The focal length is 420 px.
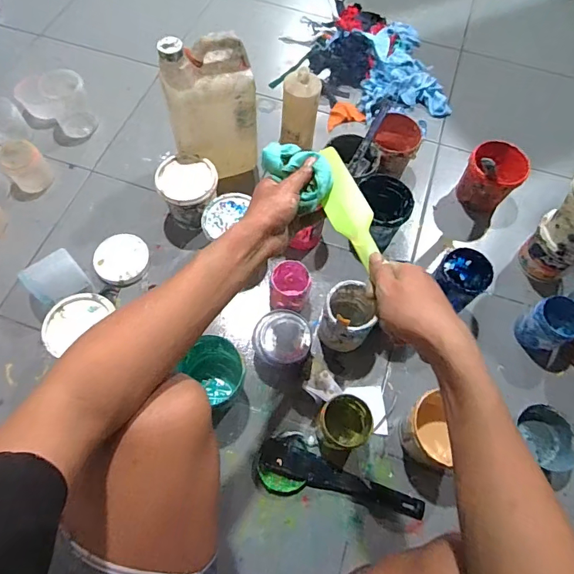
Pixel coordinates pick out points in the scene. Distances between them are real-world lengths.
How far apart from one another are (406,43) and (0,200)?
3.946 feet

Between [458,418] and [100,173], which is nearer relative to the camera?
[458,418]

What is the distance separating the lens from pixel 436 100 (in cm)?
115.3

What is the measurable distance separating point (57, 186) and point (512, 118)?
47.78 inches

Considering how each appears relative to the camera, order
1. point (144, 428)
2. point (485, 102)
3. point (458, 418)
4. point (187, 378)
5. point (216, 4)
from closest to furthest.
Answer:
point (458, 418) < point (144, 428) < point (187, 378) < point (485, 102) < point (216, 4)

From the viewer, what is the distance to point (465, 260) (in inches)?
33.45

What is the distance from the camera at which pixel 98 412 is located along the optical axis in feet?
1.17

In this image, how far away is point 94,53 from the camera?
1210mm

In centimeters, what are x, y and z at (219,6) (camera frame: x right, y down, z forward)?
(-22.0, -90.7, 135.6)

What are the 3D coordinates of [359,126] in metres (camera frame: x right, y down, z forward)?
(0.193, -0.427, 1.117)

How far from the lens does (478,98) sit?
1.22m

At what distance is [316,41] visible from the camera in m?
1.27

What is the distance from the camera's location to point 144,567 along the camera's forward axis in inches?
15.72

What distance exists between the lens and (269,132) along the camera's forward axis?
1144mm

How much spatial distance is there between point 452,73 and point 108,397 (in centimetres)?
130.6

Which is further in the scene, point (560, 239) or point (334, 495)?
point (560, 239)

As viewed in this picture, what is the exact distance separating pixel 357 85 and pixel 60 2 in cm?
103.0

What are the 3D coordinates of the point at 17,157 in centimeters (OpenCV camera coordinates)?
(-62.5, -30.0, 96.7)

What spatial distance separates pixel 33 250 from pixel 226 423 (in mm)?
578

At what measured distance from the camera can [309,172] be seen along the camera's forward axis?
50.5 centimetres

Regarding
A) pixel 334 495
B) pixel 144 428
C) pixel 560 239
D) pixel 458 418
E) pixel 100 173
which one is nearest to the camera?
pixel 458 418

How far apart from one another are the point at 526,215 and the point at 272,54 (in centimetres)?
85.1

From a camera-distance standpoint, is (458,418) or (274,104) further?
(274,104)
